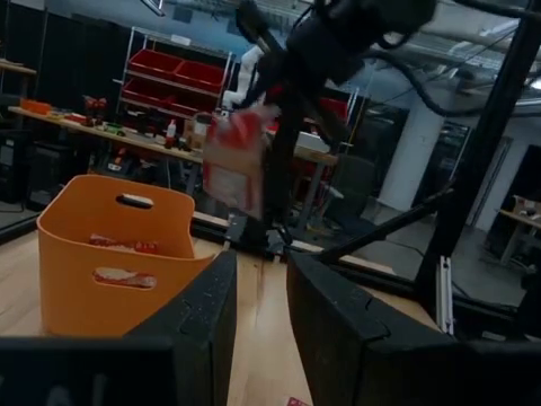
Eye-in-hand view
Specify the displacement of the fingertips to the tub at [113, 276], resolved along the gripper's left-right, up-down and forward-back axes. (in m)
left: 0.132; down: 0.139; forward: 0.227

